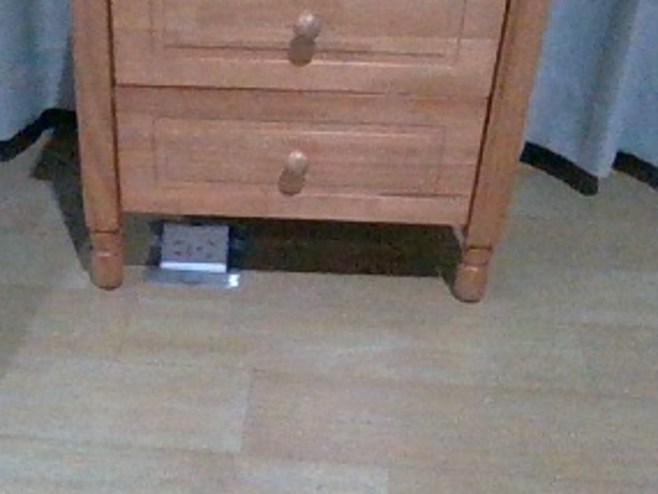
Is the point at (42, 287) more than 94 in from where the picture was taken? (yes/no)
No.
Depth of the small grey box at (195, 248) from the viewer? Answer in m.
1.094
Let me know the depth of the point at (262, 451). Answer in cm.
83.8
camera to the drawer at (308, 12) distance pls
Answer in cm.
89.6
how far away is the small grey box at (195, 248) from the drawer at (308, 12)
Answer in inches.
13.0
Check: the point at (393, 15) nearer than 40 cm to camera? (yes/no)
No.
